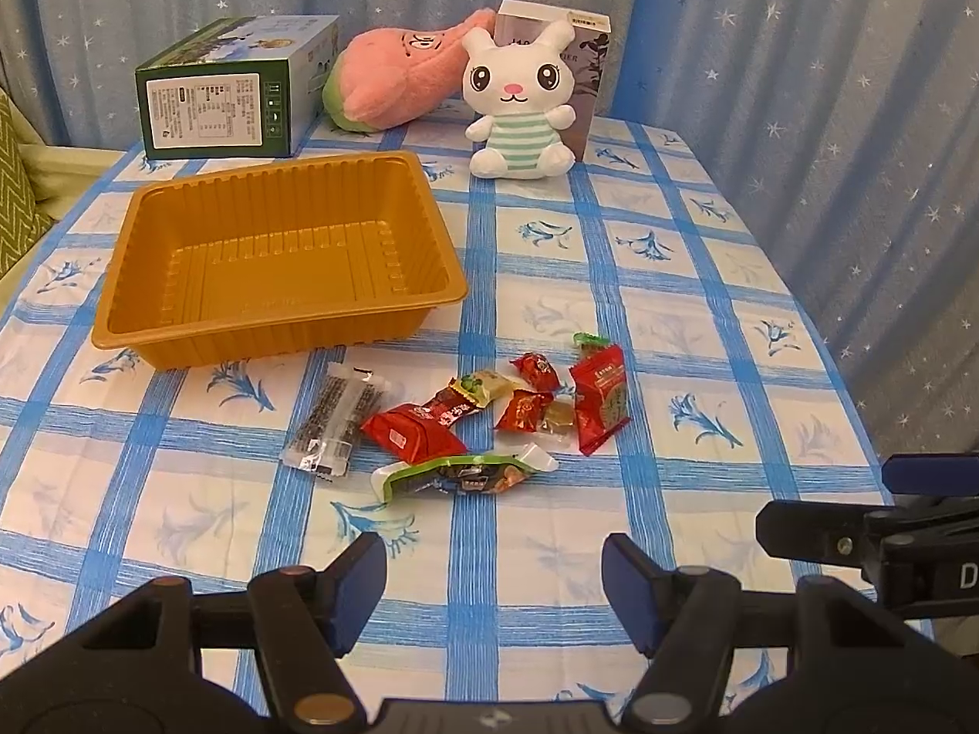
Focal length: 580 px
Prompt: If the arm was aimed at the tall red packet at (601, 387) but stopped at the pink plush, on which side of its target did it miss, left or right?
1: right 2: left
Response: 2

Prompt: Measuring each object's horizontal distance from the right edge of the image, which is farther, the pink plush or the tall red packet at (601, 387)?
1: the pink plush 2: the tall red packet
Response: 1

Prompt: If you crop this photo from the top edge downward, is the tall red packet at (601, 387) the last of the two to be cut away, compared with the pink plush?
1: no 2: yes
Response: 2

